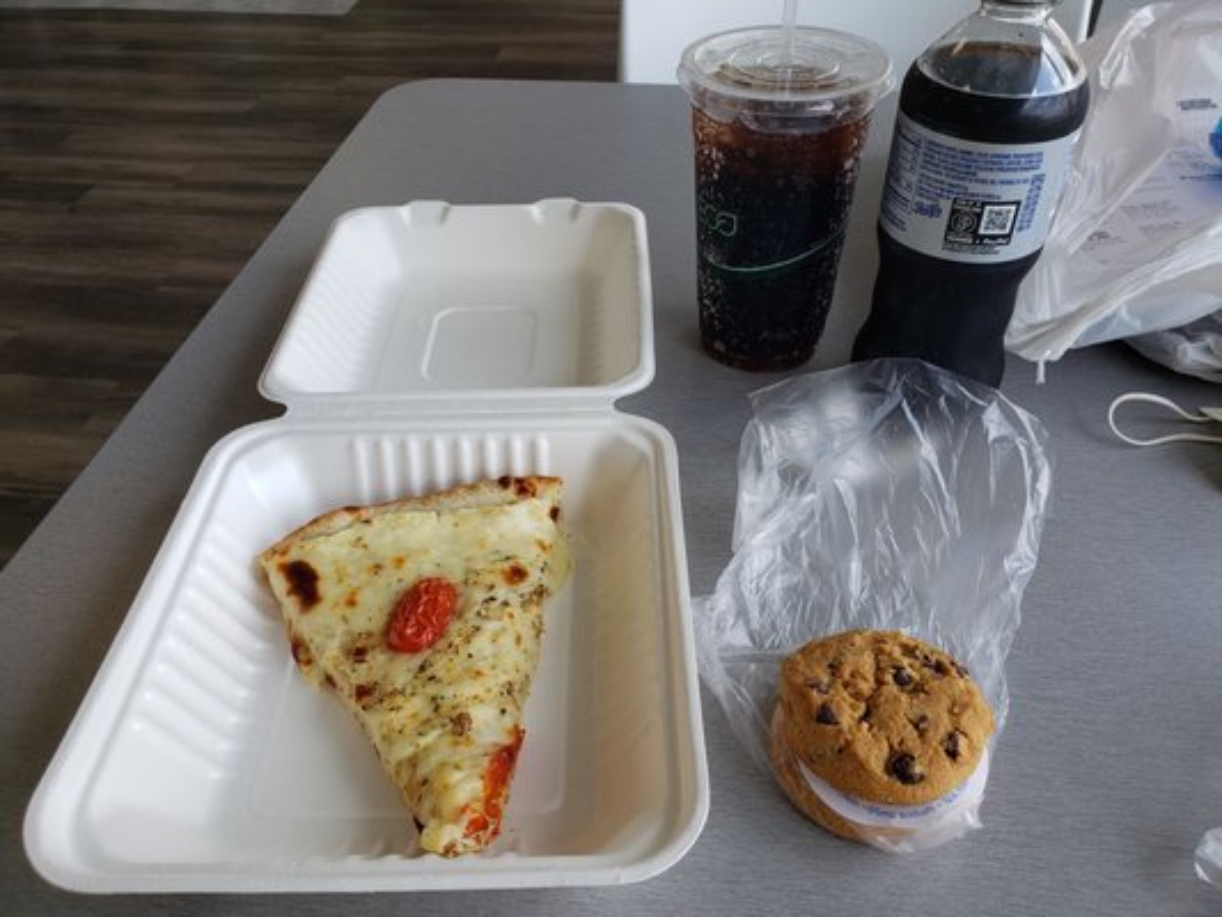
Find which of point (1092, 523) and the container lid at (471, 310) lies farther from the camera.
container lid at (471, 310)
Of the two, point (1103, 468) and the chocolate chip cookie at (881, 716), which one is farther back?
point (1103, 468)
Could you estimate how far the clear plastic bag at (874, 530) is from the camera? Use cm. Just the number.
63.5
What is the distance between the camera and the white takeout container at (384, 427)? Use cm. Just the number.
65.3
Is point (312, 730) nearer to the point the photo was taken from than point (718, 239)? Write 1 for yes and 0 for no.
1
